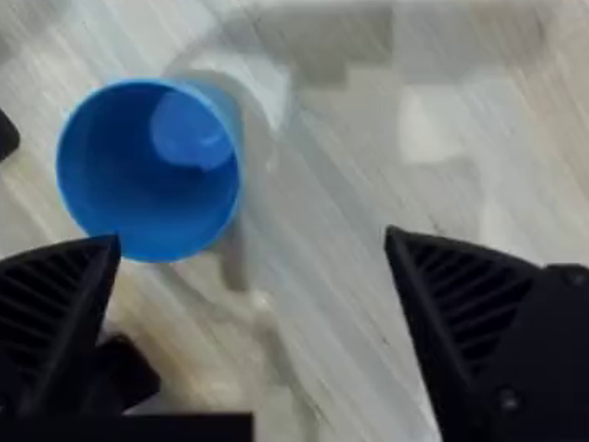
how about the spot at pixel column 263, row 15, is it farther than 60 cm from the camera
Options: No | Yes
No

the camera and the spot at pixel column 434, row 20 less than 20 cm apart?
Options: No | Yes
No

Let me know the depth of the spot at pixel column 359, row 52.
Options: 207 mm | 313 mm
313 mm

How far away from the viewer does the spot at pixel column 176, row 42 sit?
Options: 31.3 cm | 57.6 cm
31.3 cm

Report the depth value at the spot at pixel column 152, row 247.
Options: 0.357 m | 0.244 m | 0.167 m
0.244 m

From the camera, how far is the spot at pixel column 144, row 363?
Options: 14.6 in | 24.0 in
14.6 in

